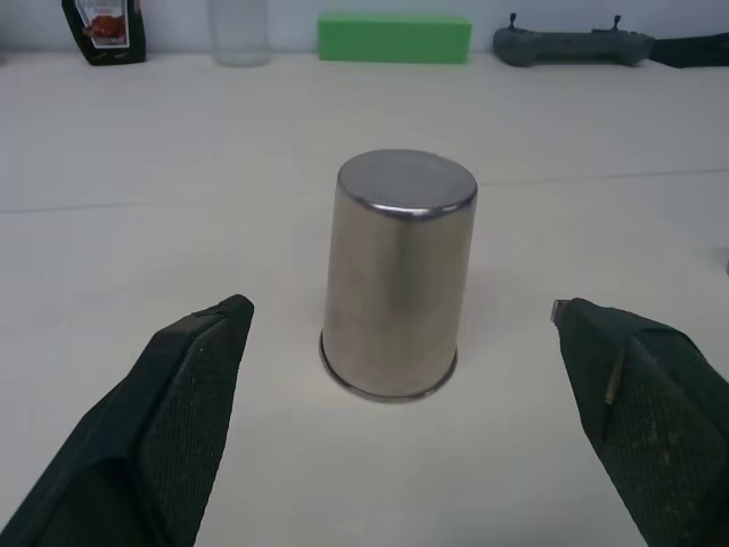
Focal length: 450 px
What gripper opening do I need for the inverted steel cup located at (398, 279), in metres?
0.056 metres
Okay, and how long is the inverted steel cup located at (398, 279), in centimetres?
10.6 centimetres
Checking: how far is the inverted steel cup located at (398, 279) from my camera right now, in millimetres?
167 millimetres
